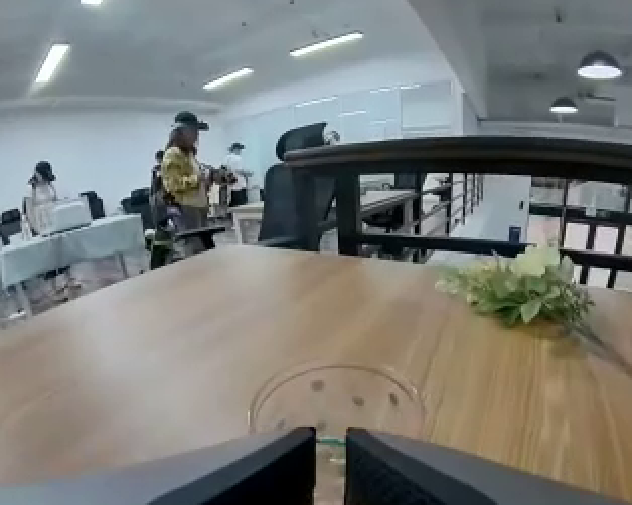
Which has the lower depth value, the spot at pixel (x=461, y=55) or the spot at pixel (x=363, y=127)?
The spot at pixel (x=461, y=55), by the look of it.
Is the spot at pixel (x=484, y=429) farther from the camera than the spot at pixel (x=103, y=149), or is it the other way around?
The spot at pixel (x=103, y=149) is deeper.
Now determine: the spot at pixel (x=172, y=163) or the spot at pixel (x=363, y=274), which is farther from the camera?
The farther one is the spot at pixel (x=172, y=163).
Along the viewing direction, how far away is the spot at pixel (x=351, y=73)? A rough figure will do.
Its depth is about 5.2 meters.
Next, the distance between the spot at pixel (x=363, y=127) and the spot at pixel (x=461, y=55). A rough figure will do.
That's roughly 2.5 meters.
